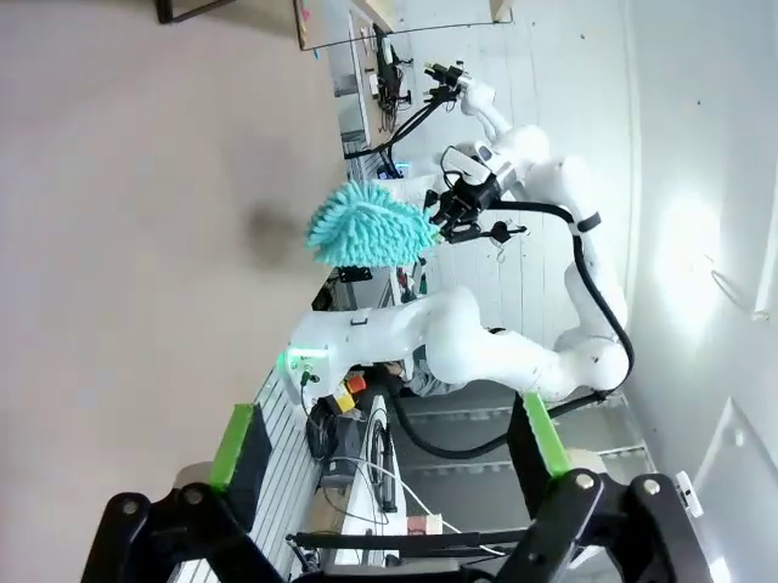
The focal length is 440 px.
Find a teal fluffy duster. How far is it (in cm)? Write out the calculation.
Location: (366, 230)
Edges: (371, 182), (371, 266)
Size in pixels = 266 - 182 = 84 px
Actual size ≈ 10.9 cm
Distance from the camera = focal length · actual size / size in pixels = 440 · 10.9 / 84 = 57.1 cm
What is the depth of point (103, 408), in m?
0.252
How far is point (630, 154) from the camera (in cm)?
333.0
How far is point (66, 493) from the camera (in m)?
0.202
